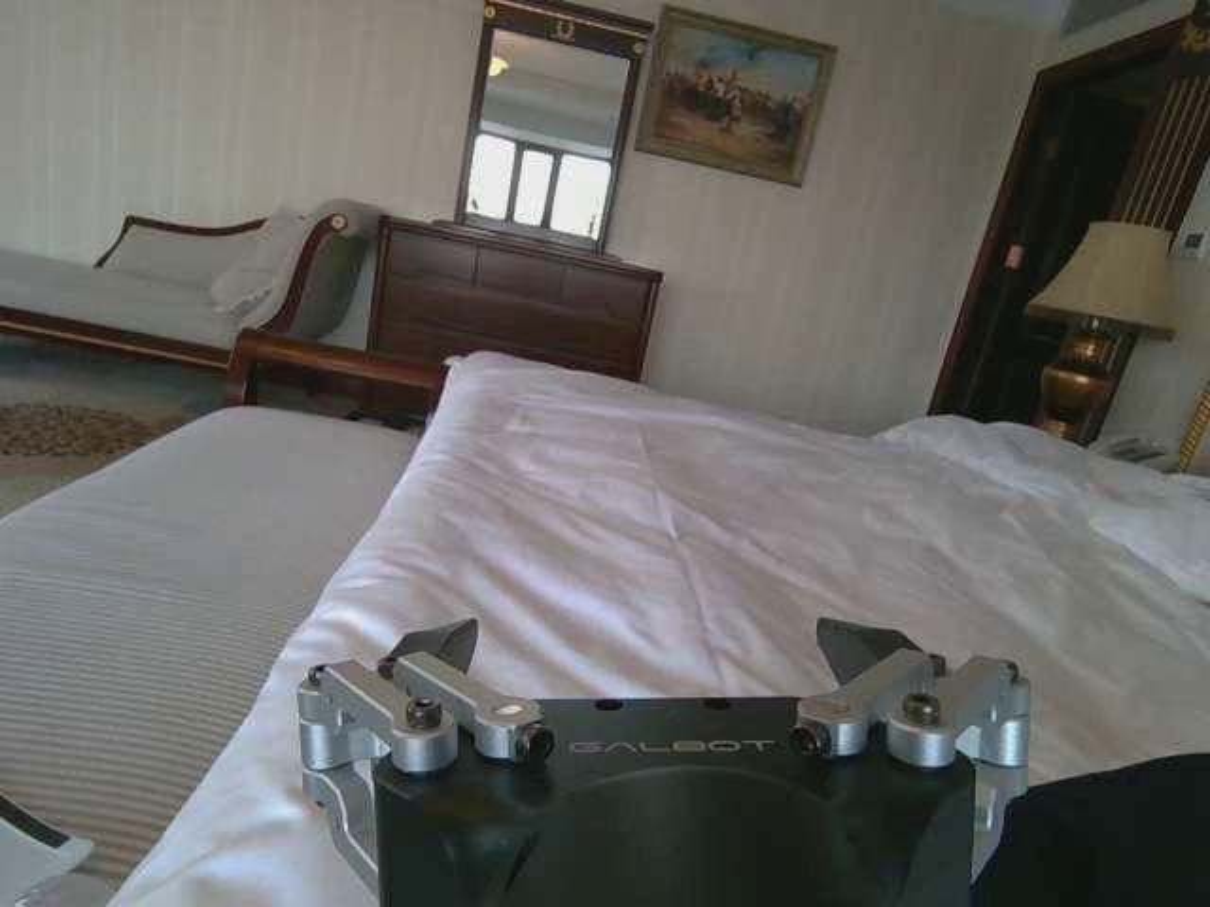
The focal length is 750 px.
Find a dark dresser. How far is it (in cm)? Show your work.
Pixel: (460, 291)
Opposite edges: (375, 285), (653, 315)
Span in pixels = sqrt((653 - 375)^2 + (315 - 285)^2) = 280 px
Physical span ≈ 113.4 cm
Distance from the camera = focal length * physical span / span in pixels = 750 * 113.4 / 280 = 303.8 cm
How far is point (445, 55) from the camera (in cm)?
320.0
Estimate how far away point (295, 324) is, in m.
2.82
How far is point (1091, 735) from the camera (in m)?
0.61
